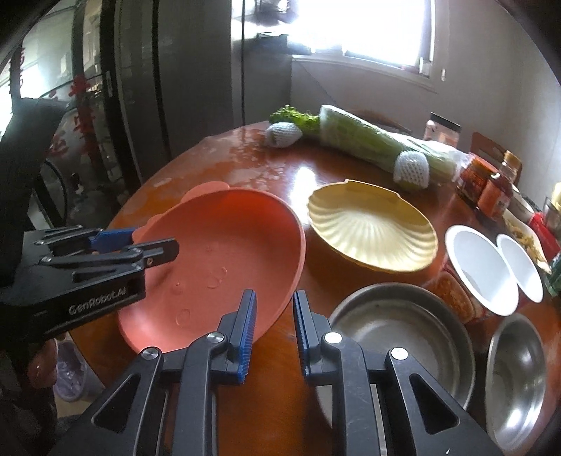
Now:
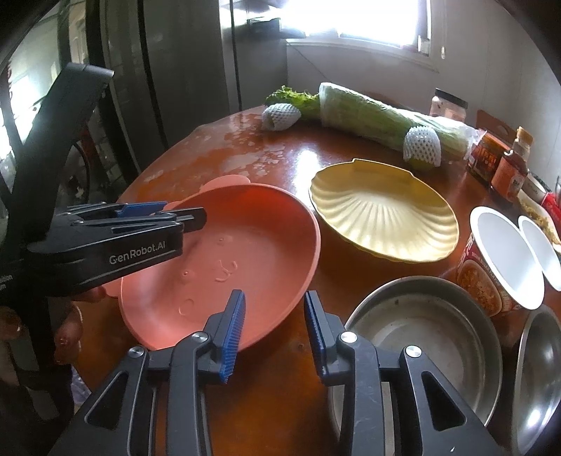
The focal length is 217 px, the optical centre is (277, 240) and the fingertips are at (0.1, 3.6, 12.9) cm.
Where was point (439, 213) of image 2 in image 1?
[420, 230]
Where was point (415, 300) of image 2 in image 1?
[393, 304]
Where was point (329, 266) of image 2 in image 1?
[316, 269]
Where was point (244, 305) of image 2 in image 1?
[256, 304]
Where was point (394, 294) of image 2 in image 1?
[374, 297]
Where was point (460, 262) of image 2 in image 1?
[437, 273]
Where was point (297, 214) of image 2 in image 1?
[286, 219]
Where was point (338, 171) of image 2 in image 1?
[332, 190]
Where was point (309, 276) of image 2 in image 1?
[295, 278]
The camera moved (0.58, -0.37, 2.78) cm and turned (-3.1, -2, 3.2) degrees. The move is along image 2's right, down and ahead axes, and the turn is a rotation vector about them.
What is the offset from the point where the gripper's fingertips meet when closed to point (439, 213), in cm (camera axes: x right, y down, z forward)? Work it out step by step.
Match in image 1: (420, 230)
Lens distortion: too large to triangulate
Depth: about 17.7 cm
Right of the camera: about 16.8 cm
Down from the camera: about -2.8 cm
From the fingertips = (right, down, depth) - fingertips = (16.8, -2.8, 17.7) - (0.1, 3.6, 12.9) = (16.7, -6.4, 4.8) cm
Between the fingers? no
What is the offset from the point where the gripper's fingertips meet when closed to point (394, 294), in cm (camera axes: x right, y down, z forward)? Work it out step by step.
Match in image 1: (374, 297)
Lens distortion: significant, but it mostly cancels in the depth
With the camera's turn undone = (374, 297) rotated by (3.1, 2, -3.2) degrees = (385, 280)
Disparity in y = 280 - 294 = -14 px
Pixels from centre = 280 - 240 = 40 px
Depth = (focal length * move down - pixels from centre * move ahead) / disparity = (217 * (-0.37) - 40 * 2.78) / (-14) = (-80.29 - 111.2) / (-14) = -191.49 / (-14) = 13.7 cm
Right of the camera: about 8.5 cm
Down from the camera: about 3.9 cm
From the fingertips = (right, down, depth) - fingertips = (8.5, 3.9, 13.7) - (0.1, 3.6, 12.9) = (8.4, 0.3, 0.8) cm
Between the fingers? no
